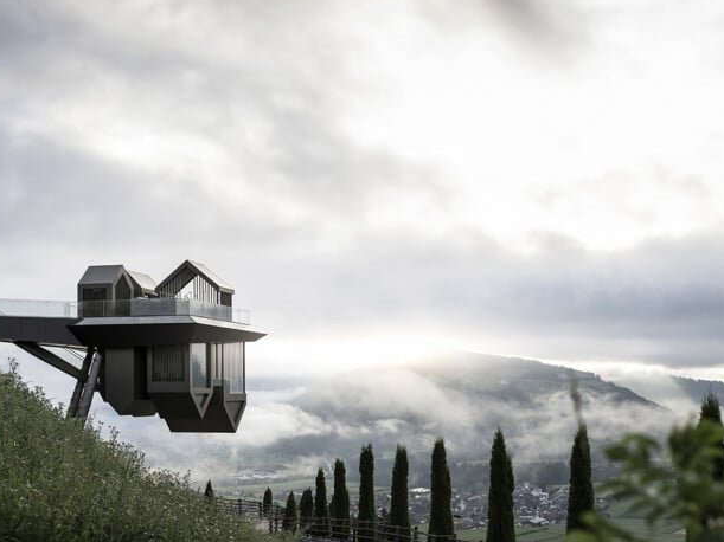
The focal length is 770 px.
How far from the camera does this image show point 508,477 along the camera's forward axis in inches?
936

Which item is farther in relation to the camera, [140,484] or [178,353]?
[178,353]

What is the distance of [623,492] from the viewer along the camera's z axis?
2768 mm

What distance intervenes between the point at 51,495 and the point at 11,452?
7.52 ft

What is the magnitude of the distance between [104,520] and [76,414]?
21.2 m

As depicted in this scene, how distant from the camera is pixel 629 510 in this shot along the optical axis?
256 cm

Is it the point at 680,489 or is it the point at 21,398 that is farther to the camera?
the point at 21,398

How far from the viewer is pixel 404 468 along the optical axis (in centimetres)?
3032

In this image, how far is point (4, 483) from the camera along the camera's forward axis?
39.0 ft

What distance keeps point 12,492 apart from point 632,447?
1120 cm

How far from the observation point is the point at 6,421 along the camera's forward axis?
1556 centimetres

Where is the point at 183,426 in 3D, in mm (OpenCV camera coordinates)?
(-7795, 6794, 33600)

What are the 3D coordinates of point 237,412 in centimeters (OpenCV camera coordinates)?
(-568, 647, 3521)

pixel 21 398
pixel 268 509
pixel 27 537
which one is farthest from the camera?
pixel 268 509

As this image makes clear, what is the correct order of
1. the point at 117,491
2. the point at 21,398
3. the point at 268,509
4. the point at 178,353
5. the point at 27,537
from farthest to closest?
the point at 268,509 > the point at 178,353 > the point at 21,398 > the point at 117,491 > the point at 27,537

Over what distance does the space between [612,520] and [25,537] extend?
890 cm

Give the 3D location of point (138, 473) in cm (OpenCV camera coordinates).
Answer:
(-498, 452, 1716)

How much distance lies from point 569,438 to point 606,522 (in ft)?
42.2

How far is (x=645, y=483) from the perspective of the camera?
8.91 ft

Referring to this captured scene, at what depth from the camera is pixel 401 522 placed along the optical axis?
29.1 m

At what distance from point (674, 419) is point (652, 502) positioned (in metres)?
0.41

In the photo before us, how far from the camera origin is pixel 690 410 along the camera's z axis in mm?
3011

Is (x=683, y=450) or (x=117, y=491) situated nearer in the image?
(x=683, y=450)
